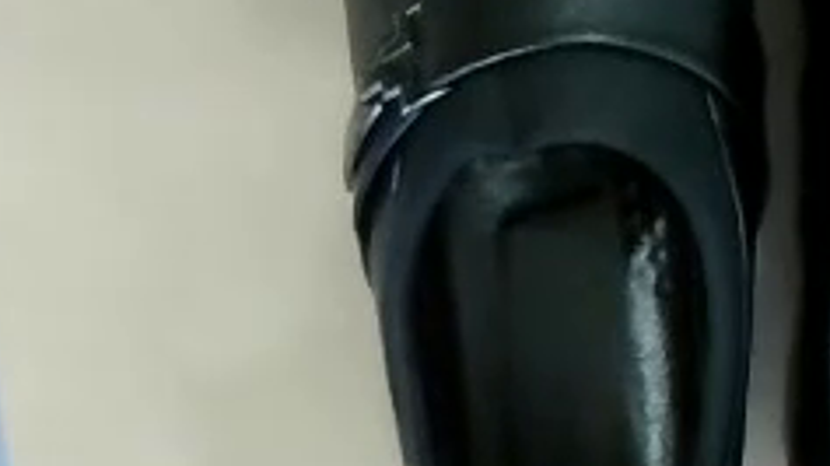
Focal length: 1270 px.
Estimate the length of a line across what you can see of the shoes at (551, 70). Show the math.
Physical size ≈ 7.4 cm
Edges: (355, 76), (758, 64)
Size in pixels = √((758 - 355)² + (76 - 64)²) = 403 px
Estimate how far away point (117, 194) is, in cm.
31.7
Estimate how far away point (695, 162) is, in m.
0.203
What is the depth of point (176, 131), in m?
0.311
